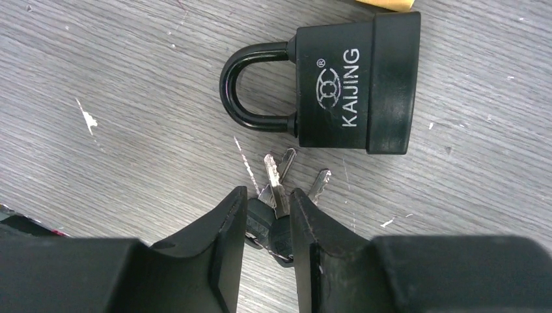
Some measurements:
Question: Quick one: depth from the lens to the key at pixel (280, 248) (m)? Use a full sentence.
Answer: The key at pixel (280, 248) lies at roughly 0.157 m from the camera.

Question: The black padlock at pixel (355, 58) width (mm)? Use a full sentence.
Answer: The black padlock at pixel (355, 58) measures 50 mm across.

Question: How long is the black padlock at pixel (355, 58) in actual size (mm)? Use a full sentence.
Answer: A ruler laid along the black padlock at pixel (355, 58) would read about 85 mm.

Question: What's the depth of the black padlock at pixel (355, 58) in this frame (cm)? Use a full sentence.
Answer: The distance from the camera to the black padlock at pixel (355, 58) is 11.1 cm.

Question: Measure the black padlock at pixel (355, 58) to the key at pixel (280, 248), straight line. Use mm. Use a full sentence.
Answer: A string stretched from the black padlock at pixel (355, 58) to the key at pixel (280, 248) would measure 104 mm.

